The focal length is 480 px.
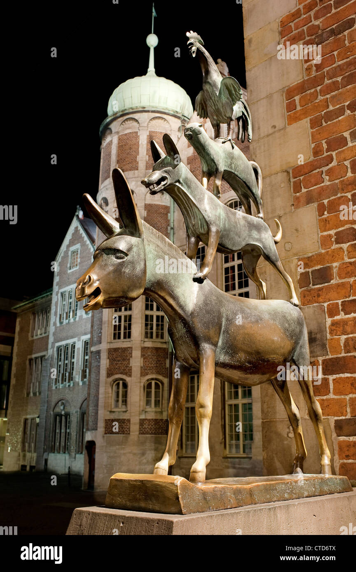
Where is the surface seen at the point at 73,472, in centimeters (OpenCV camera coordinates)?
(-521, 933, 2402)

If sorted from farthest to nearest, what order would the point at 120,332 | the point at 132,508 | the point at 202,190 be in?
the point at 120,332, the point at 202,190, the point at 132,508

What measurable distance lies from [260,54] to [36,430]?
27507 millimetres

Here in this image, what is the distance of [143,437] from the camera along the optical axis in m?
18.1

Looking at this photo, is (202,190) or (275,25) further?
(275,25)

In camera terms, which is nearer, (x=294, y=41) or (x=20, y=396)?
(x=294, y=41)

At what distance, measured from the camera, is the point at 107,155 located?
73.0 feet

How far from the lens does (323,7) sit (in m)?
4.63

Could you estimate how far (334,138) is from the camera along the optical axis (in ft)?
14.3

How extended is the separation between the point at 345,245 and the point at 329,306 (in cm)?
55

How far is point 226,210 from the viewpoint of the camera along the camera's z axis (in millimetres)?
2924

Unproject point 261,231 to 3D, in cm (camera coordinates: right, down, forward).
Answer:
(55, -36, 318)

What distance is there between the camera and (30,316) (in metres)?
32.0

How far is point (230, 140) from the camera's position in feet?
10.3

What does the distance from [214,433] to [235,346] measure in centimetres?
1410

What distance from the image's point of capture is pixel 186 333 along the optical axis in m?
2.51

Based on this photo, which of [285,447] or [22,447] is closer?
[285,447]

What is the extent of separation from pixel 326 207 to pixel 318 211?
81 millimetres

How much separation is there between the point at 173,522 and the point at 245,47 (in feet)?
16.3

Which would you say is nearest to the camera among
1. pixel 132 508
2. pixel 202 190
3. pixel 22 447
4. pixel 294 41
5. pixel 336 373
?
pixel 132 508

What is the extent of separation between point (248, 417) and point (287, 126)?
12.7 meters

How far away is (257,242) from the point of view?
3.13 m

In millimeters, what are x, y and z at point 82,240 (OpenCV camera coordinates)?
(-5392, -2545, 27125)
